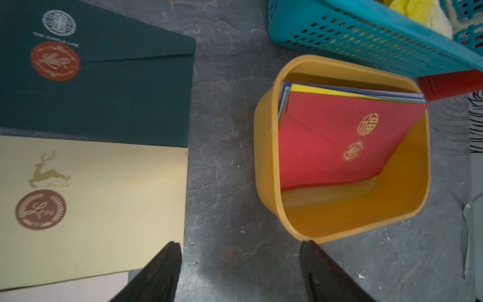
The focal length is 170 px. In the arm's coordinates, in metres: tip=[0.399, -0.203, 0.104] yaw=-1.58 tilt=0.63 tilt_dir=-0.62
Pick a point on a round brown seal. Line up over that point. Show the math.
Round brown seal: at (41, 209)
Where the gripper would land: (205, 204)
Offset right in the image ~ -0.132 m
Offset up in the image ~ 0.009 m (as if seen from straight overhead; perspective puts the point's pixel below the landing spot)
Image right, in the arm's axes = (cos(yaw), sin(yaw)) = (cos(-1.58), sin(-1.58)) = (-0.009, -1.000)
Image up, in the arm's axes = (-sin(yaw), cos(yaw)) = (1.000, -0.009)
Move = offset right * image right + offset up * image up = -0.132 * (-0.009, -1.000) + 0.009 * (1.000, -0.009) = (0.010, 0.132) m
New position = tip + move = (0.399, -0.203) + (0.010, 0.132) = (0.409, -0.071) m
Distance to move = sqrt(0.010**2 + 0.132**2) = 0.132 m
Lined up already (within 0.02 m)? 0.132 >= 0.02, so no
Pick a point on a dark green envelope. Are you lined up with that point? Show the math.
Dark green envelope: at (124, 100)
Where the gripper would land: (205, 204)
Offset right in the image ~ -0.076 m
Offset up in the image ~ 0.098 m
Image right, in the arm's axes = (cos(yaw), sin(yaw)) = (cos(-1.58), sin(-1.58)) = (-0.009, -1.000)
Image up, in the arm's axes = (-sin(yaw), cos(yaw)) = (1.000, -0.009)
Move = offset right * image right + offset up * image up = -0.076 * (-0.009, -1.000) + 0.098 * (1.000, -0.009) = (0.099, 0.075) m
New position = tip + move = (0.399, -0.203) + (0.099, 0.075) = (0.498, -0.128) m
Distance to move = sqrt(0.099**2 + 0.075**2) = 0.124 m
Lined up (within 0.02 m)? 0.124 >= 0.02, so no
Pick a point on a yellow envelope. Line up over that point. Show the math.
Yellow envelope: at (93, 200)
Where the gripper would land: (205, 204)
Offset right in the image ~ -0.099 m
Offset up in the image ~ 0.013 m
Image right, in the arm's axes = (cos(yaw), sin(yaw)) = (cos(-1.58), sin(-1.58)) = (-0.009, -1.000)
Image up, in the arm's axes = (-sin(yaw), cos(yaw)) = (1.000, -0.009)
Move = offset right * image right + offset up * image up = -0.099 * (-0.009, -1.000) + 0.013 * (1.000, -0.009) = (0.014, 0.099) m
New position = tip + move = (0.399, -0.203) + (0.014, 0.099) = (0.413, -0.104) m
Distance to move = sqrt(0.014**2 + 0.099**2) = 0.100 m
Lined up already (within 0.02 m)? 0.100 >= 0.02, so no
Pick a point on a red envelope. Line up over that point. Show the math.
Red envelope: at (341, 135)
Where the gripper would land: (205, 204)
Offset right in the image ~ 0.141 m
Offset up in the image ~ 0.069 m
Image right, in the arm's axes = (cos(yaw), sin(yaw)) = (cos(-1.58), sin(-1.58)) = (-0.009, -1.000)
Image up, in the arm's axes = (-sin(yaw), cos(yaw)) = (1.000, -0.009)
Move = offset right * image right + offset up * image up = 0.141 * (-0.009, -1.000) + 0.069 * (1.000, -0.009) = (0.068, -0.142) m
New position = tip + move = (0.399, -0.203) + (0.068, -0.142) = (0.467, -0.345) m
Distance to move = sqrt(0.068**2 + (-0.142)**2) = 0.157 m
Lined up already (within 0.02 m)? 0.157 >= 0.02, so no
